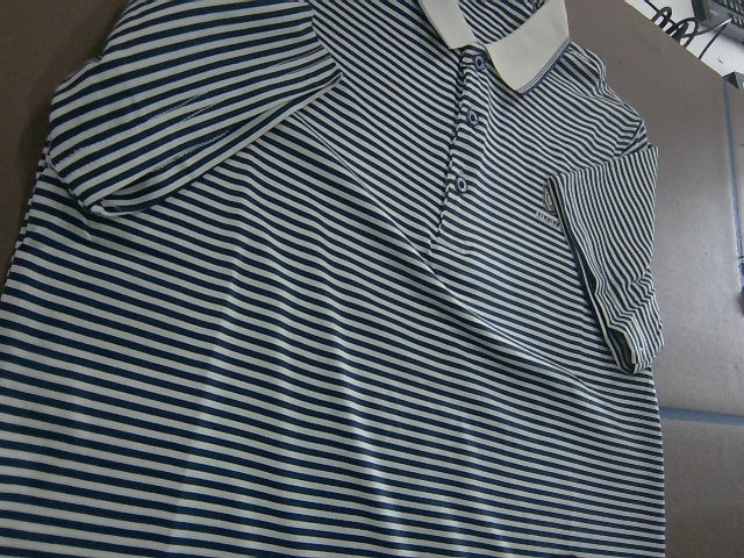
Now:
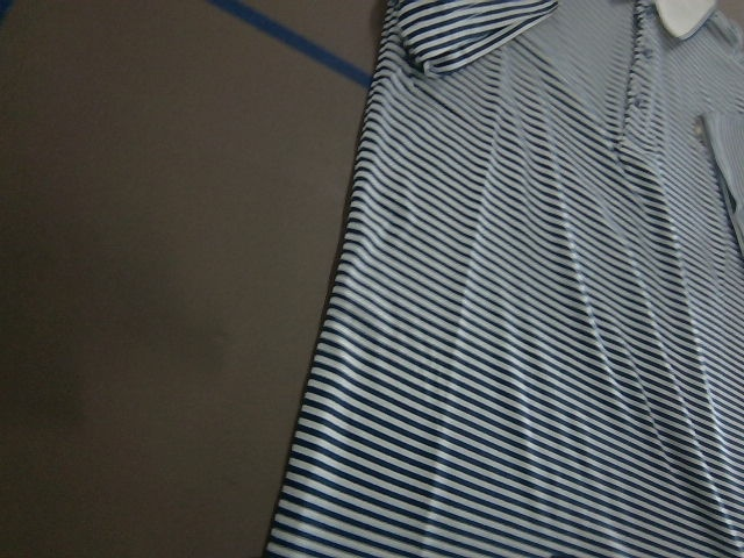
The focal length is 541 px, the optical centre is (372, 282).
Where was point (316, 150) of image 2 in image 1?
out of view
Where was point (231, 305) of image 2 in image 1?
out of view
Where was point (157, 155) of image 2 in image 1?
out of view
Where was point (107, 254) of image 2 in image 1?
out of view
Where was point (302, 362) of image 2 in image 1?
out of view
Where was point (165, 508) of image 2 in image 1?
out of view
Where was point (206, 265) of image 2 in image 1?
out of view
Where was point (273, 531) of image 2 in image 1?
out of view
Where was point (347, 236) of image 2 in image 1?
out of view
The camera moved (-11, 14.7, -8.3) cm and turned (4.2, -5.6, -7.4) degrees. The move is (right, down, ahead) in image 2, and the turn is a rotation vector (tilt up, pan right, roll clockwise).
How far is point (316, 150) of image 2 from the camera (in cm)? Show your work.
Same point in image 1: out of view, so can't triangulate
Estimated depth ≈ 29.3 cm
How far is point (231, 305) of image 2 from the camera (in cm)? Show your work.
Same point in image 1: out of view, so can't triangulate
Estimated depth ≈ 25.6 cm
